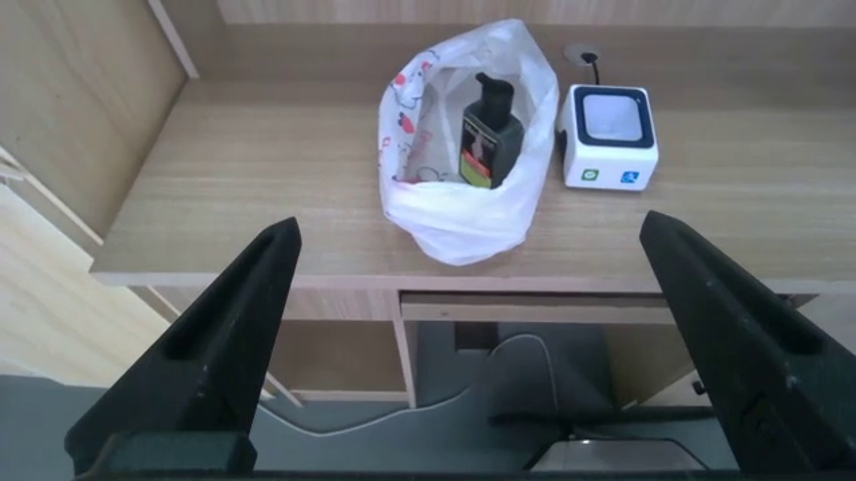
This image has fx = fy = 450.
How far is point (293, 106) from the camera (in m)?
0.61
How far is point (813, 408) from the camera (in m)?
0.07
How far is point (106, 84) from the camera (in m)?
0.52
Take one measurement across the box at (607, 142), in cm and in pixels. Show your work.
Real size ≈ 12.3 cm
Edge pixels: (605, 187), (610, 87)
Size in the image = √((610 - 605)² + (187 - 87)²) = 100 px
